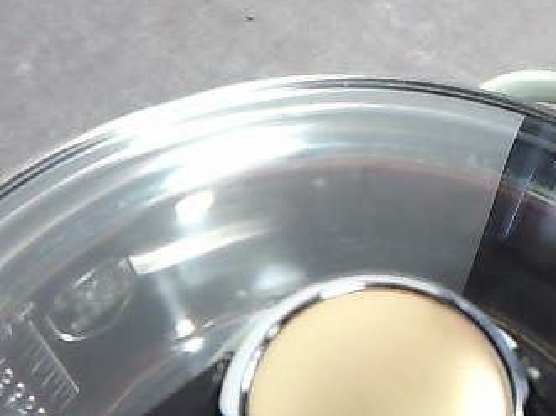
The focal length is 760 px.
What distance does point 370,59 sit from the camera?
415 millimetres

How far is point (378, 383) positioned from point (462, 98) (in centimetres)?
13.6

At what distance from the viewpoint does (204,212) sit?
0.21m

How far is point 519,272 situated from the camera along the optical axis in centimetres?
21.2

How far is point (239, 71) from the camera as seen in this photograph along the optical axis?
415 mm

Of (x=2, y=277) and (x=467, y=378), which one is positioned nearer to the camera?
(x=467, y=378)

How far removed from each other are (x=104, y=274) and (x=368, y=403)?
0.403ft

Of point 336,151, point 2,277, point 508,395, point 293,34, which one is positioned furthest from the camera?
point 293,34

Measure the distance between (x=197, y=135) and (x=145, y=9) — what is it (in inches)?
10.11

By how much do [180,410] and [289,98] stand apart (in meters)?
0.13

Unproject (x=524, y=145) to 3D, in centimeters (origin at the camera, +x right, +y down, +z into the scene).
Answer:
(7.0, -1.8, 20.9)

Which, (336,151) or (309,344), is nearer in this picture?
(309,344)

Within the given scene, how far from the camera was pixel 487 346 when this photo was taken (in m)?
0.10

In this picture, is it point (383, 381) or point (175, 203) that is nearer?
point (383, 381)

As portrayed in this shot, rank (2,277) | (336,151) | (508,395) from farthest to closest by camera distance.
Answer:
(336,151) → (2,277) → (508,395)

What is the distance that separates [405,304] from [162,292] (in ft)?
0.39

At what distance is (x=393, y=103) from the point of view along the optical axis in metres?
0.22

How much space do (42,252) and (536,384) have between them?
0.13 m

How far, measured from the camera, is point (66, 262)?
0.20 metres

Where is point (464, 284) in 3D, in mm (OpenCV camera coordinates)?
(54, 22, 217)

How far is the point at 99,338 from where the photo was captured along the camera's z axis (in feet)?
0.68

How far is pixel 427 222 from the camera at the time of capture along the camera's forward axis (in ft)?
0.71

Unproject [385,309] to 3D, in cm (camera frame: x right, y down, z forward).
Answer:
(1.5, 1.4, 10.5)
